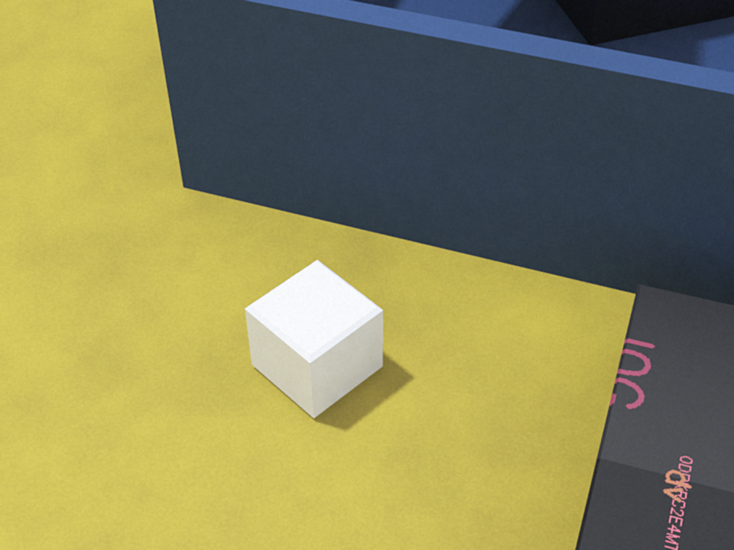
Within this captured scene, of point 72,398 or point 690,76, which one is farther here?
point 72,398

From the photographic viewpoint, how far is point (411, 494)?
294 mm

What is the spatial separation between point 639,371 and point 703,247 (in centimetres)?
5.4

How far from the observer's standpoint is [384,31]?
30.5 centimetres

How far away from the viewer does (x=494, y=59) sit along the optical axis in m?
0.299

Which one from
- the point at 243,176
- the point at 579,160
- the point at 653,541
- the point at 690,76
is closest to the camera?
the point at 653,541

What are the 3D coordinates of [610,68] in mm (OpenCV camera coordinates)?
(60, -51, 291)

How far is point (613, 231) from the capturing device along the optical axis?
32.6cm

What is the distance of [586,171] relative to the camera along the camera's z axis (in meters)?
0.315

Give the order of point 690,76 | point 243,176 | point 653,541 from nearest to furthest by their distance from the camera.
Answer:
point 653,541 → point 690,76 → point 243,176

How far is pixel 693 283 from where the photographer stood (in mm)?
330

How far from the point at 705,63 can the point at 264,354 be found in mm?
200

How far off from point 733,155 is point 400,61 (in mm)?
88

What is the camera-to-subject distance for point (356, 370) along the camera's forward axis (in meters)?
0.312

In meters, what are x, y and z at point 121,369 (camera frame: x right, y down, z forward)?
(-0.067, 0.026, 0.323)

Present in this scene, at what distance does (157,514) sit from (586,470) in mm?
108

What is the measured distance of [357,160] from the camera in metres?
0.340

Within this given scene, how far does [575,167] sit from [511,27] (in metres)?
0.127

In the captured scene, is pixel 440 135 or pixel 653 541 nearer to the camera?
pixel 653 541

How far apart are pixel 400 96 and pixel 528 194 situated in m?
0.045

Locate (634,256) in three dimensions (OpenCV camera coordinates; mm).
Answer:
(75, -5, 330)

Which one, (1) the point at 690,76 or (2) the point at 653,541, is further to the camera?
(1) the point at 690,76

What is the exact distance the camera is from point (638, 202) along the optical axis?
0.316 meters
